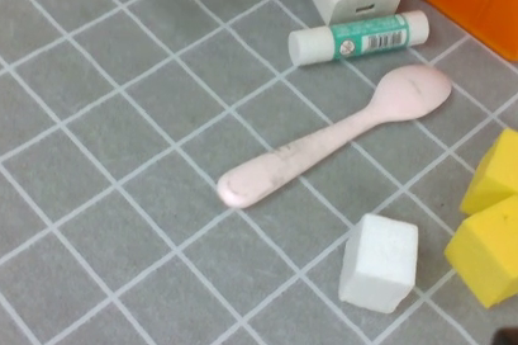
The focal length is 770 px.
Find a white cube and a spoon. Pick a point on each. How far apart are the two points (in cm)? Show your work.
White cube: pixel (378, 275), depth ≈ 35.0 cm
Spoon: pixel (412, 91), depth ≈ 44.2 cm
Offset in the image plane ≈ 10.1 cm
Depth offset = 44.2 − 35.0 = 9.2 cm
Straight-line distance = √(offset in the image plane² + depth offset²) = √(10.1² + 9.2²) = 13.7 cm
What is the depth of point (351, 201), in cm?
41.2
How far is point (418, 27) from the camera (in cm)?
46.3
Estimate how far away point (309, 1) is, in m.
0.48
